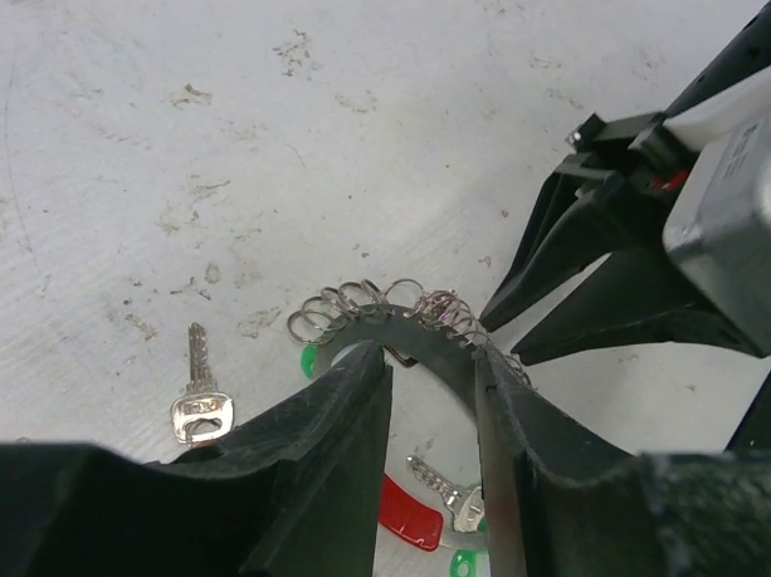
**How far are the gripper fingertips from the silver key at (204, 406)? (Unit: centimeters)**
13.7

